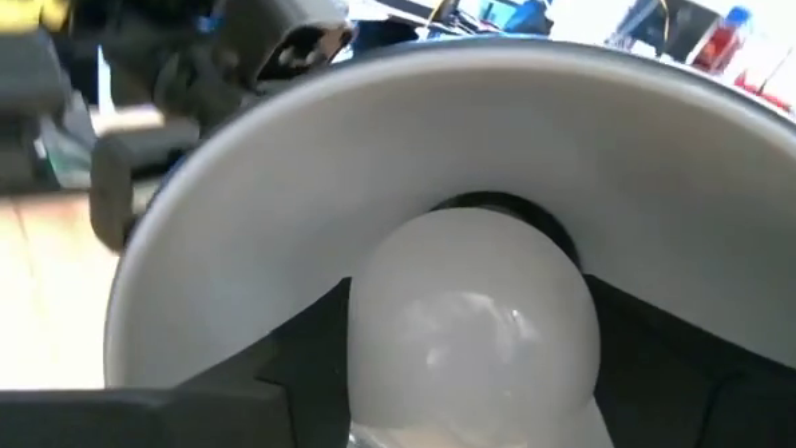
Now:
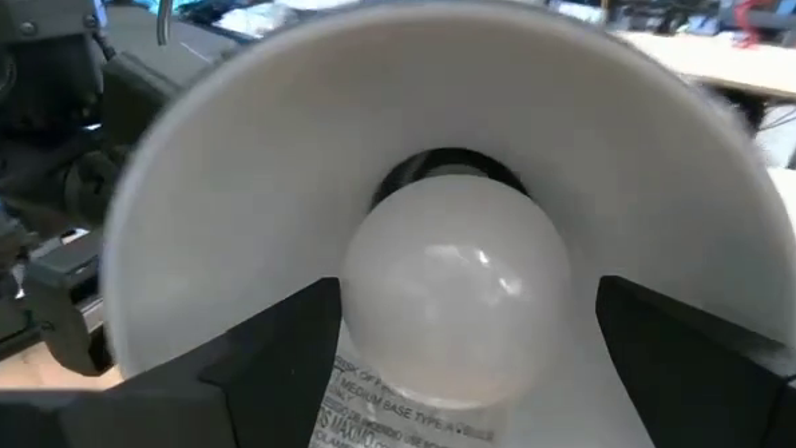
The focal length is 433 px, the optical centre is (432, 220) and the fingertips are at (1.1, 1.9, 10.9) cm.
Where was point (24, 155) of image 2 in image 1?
[139, 25]
